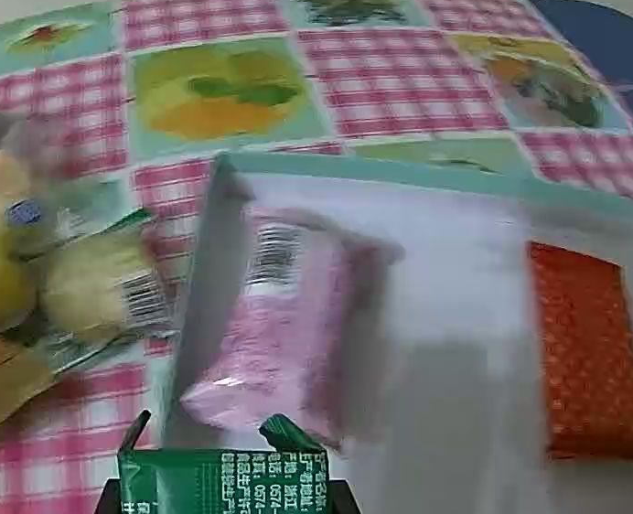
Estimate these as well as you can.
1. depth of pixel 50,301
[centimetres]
roughly 22.8 cm
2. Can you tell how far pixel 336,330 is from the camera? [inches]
roughly 8.5 in
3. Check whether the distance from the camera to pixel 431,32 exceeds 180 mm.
yes
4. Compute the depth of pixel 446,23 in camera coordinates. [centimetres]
roughly 43.9 cm
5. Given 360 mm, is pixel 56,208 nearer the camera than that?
yes
